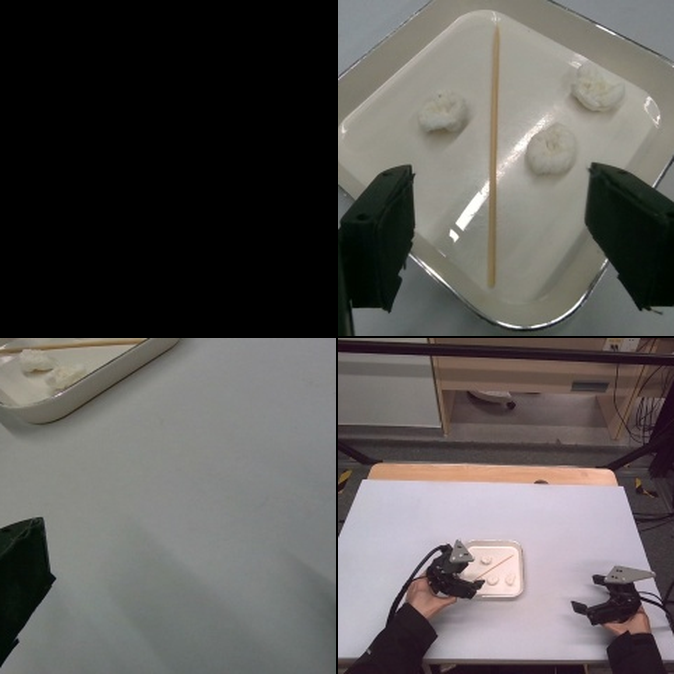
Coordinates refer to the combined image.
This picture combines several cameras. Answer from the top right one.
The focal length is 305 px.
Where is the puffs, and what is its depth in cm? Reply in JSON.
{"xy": [550, 149], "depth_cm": 14.3}
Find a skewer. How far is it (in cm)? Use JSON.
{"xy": [494, 153], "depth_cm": 15.2}
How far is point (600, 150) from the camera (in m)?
0.151
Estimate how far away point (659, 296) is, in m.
0.068
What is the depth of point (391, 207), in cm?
7.4
